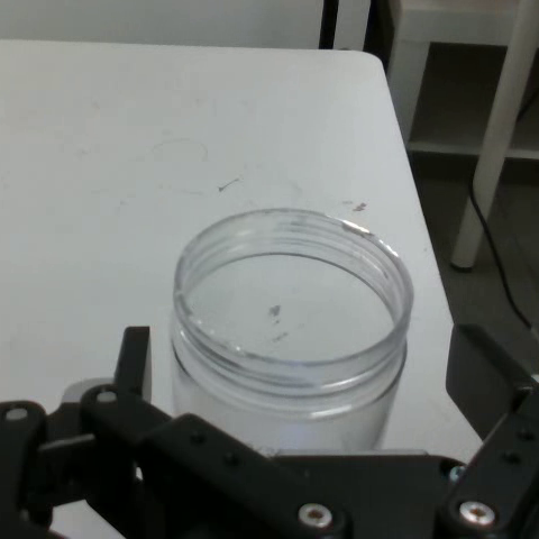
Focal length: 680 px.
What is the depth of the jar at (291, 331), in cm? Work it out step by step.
Actual span ~ 5.8 cm
Edges: (172, 323), (405, 340)
Span in pixels = sqrt((405 - 172)**2 + (340 - 323)**2) = 234 px
Distance = focal length * actual span / span in pixels = 680 * 5.8 / 234 = 16.9 cm
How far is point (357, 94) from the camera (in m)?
0.640
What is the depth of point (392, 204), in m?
0.506
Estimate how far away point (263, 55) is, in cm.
71.0
